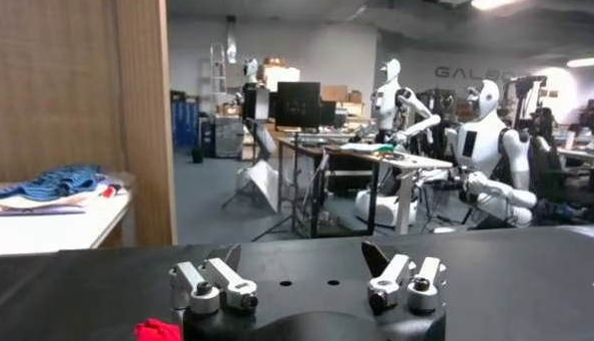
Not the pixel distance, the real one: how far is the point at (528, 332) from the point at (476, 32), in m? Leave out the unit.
7.993
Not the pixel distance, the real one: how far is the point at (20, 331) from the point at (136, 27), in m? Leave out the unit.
0.960
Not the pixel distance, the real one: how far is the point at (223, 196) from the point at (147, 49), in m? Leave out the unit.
2.949
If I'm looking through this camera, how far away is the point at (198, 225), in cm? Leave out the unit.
291.3
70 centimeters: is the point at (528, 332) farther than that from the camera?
no
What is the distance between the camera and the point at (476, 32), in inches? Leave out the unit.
273.0
